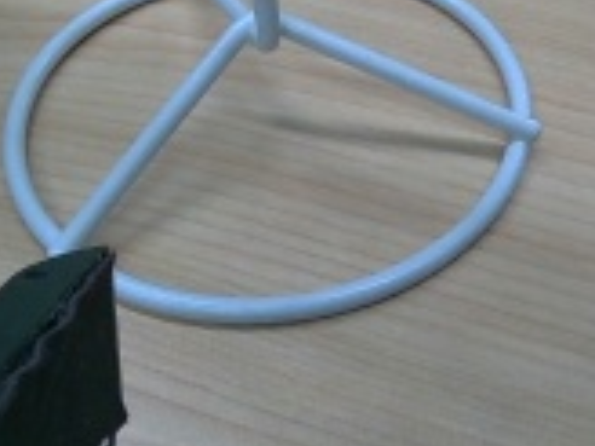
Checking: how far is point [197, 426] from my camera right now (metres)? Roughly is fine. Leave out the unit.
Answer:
0.15
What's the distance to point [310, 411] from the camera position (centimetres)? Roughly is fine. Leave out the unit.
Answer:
15
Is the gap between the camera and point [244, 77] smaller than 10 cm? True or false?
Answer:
False
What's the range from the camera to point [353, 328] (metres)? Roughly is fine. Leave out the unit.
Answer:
0.16
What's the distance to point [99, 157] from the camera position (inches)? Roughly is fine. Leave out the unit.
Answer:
8
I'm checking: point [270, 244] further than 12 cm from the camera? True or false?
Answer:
True
